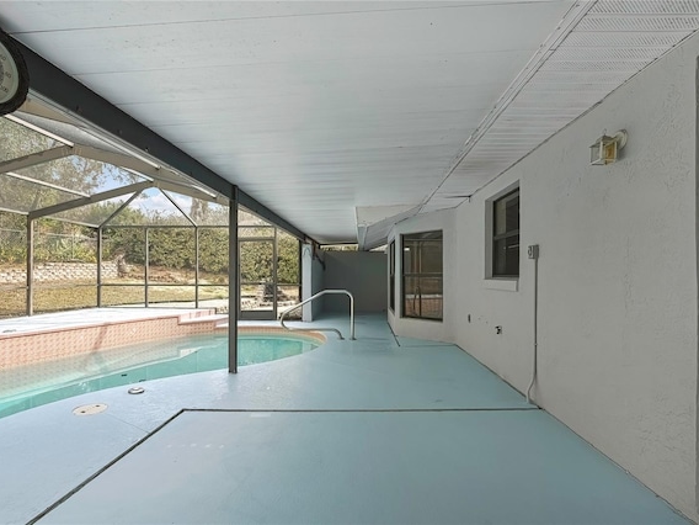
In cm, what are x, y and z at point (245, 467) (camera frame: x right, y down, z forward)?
(-60, 119, 216)

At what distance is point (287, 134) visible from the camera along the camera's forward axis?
9.06 ft

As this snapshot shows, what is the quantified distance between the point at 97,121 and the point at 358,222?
448 centimetres

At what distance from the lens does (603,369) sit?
2216 mm

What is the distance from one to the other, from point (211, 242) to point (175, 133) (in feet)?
28.5

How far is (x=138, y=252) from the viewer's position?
11154mm

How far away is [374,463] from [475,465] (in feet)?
1.94

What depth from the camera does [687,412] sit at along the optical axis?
1611 mm

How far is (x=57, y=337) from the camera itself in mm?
7069

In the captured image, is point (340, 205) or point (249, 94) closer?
point (249, 94)

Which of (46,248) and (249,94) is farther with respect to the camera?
(46,248)

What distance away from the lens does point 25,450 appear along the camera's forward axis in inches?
94.9

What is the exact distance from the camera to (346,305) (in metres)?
12.2

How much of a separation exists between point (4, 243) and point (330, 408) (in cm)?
976

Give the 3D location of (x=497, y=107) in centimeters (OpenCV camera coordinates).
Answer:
(94, -97, 229)

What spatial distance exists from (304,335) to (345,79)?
6.63 metres

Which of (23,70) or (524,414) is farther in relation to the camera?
(524,414)

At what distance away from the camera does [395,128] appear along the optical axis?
266 centimetres

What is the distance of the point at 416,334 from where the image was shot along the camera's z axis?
21.8ft

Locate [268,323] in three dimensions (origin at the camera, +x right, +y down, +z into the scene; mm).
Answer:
(-2017, 1529, 9310)

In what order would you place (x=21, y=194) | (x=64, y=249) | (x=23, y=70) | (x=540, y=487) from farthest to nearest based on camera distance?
1. (x=64, y=249)
2. (x=21, y=194)
3. (x=540, y=487)
4. (x=23, y=70)

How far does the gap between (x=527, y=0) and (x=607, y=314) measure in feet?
5.80

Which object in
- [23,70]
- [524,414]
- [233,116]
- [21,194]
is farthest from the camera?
[21,194]
